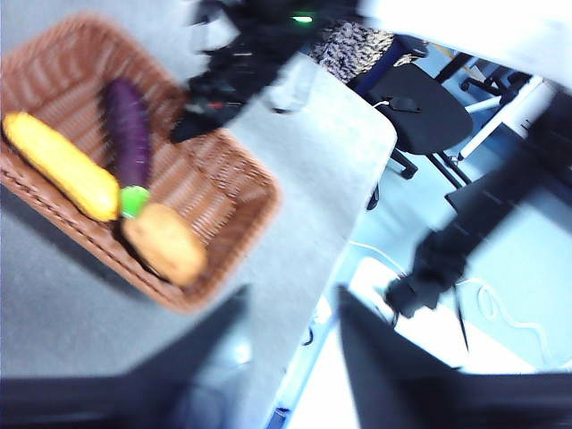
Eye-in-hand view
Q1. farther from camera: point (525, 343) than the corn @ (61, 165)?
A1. Yes.

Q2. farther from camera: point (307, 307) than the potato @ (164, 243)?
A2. Yes.

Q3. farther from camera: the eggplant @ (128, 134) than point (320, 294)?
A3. No.

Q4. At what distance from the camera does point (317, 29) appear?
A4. About 37.0 cm.

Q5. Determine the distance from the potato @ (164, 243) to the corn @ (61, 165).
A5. Approximately 13.3 cm.

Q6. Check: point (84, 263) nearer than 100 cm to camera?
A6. Yes.

